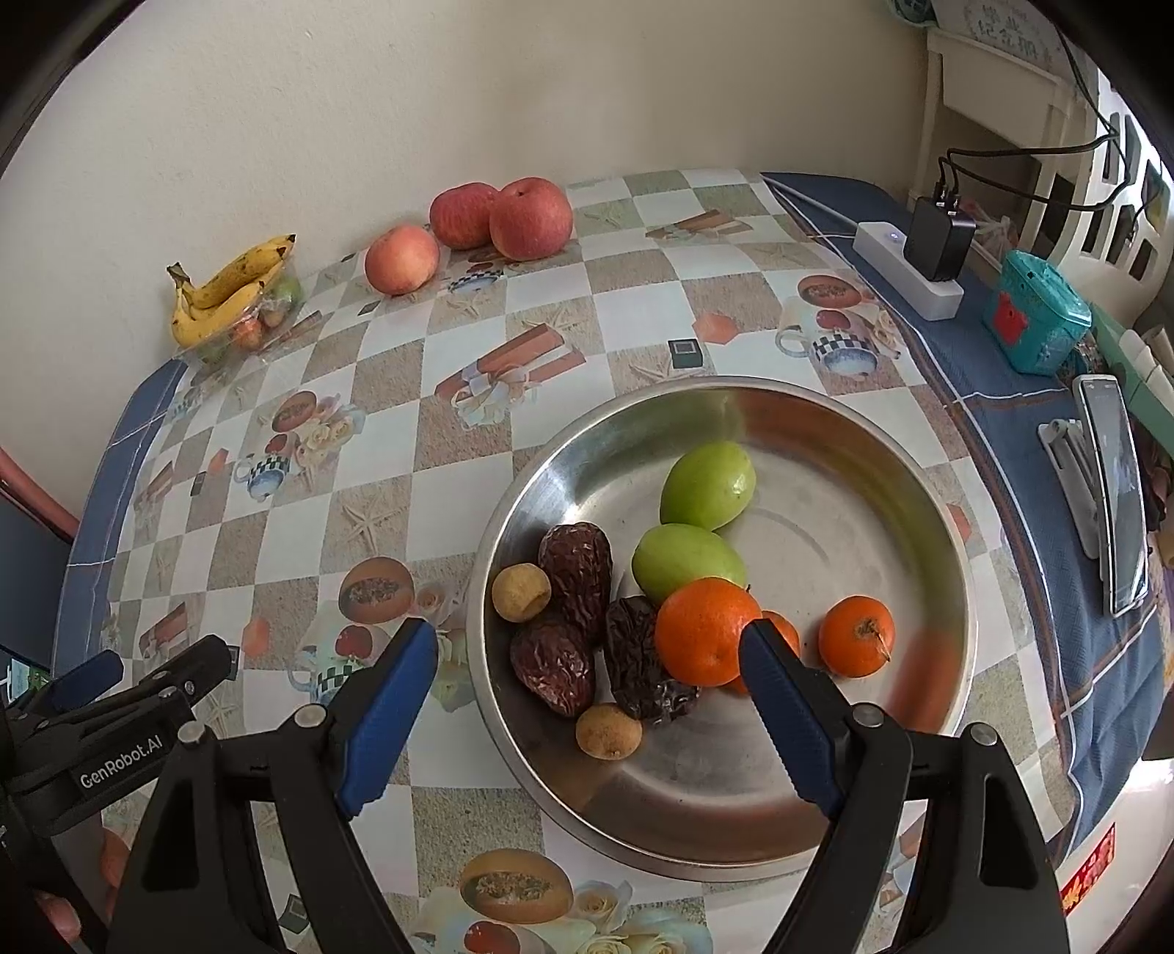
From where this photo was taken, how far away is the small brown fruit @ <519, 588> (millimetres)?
181mm
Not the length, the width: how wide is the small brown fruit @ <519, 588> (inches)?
1.0in
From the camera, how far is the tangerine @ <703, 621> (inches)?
5.6in
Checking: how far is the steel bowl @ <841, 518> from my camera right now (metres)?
0.204m
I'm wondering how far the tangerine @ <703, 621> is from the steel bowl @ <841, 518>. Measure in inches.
4.5in
